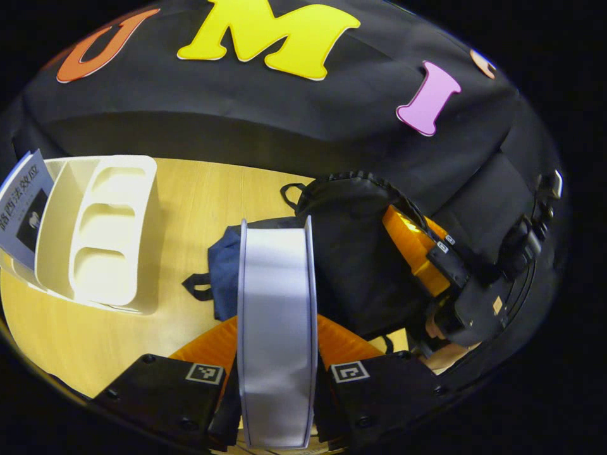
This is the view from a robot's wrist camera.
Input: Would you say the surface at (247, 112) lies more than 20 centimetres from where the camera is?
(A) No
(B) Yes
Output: (B) Yes
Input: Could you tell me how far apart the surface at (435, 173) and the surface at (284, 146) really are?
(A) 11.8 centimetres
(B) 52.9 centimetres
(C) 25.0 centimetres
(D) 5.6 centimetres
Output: (B) 52.9 centimetres
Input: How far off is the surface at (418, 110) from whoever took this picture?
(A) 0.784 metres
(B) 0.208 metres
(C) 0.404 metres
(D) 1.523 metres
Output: (C) 0.404 metres
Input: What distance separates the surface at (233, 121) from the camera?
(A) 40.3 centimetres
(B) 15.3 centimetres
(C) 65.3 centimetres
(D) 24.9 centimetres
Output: (A) 40.3 centimetres
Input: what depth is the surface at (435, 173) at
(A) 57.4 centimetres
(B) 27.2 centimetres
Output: (A) 57.4 centimetres
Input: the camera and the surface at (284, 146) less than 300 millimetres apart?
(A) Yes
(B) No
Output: (B) No
